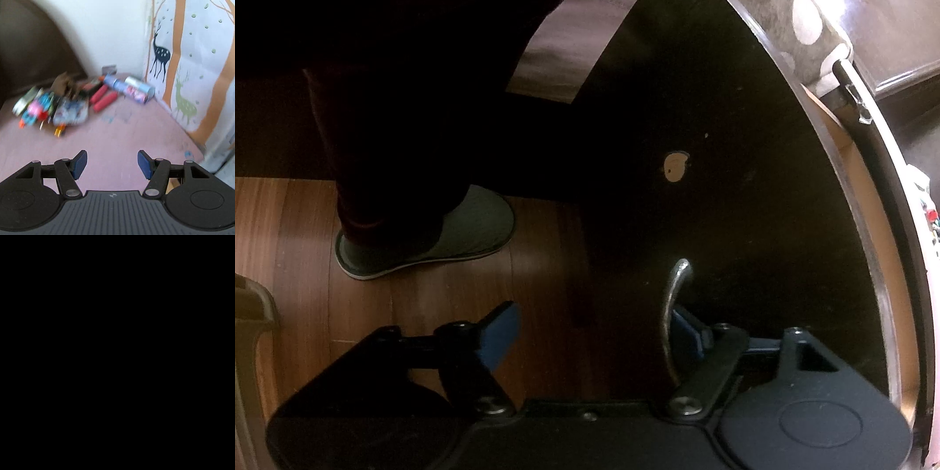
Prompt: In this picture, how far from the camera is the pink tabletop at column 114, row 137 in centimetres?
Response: 25.1

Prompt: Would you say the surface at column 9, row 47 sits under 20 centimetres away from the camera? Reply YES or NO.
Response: NO

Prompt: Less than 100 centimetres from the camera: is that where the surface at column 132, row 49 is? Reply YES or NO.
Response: YES

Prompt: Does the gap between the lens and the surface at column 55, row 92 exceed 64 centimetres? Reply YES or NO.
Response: NO

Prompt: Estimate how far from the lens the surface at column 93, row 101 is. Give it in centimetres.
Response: 32.4

